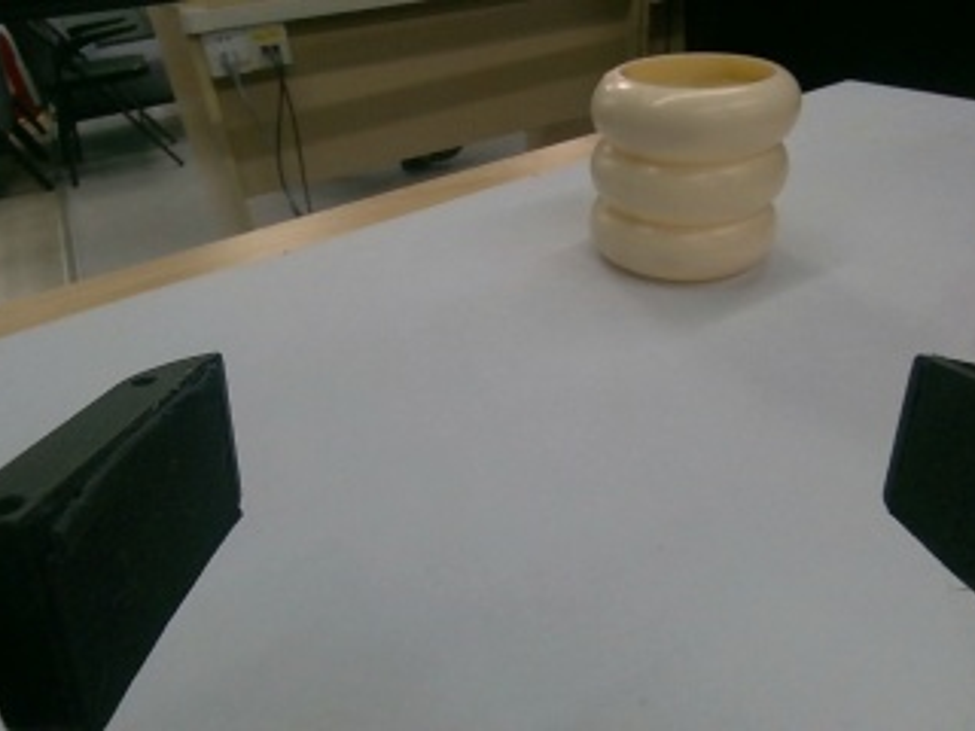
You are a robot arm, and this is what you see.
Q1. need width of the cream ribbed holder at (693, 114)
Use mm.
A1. 98 millimetres

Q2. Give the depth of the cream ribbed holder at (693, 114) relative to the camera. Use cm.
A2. 30.5 centimetres

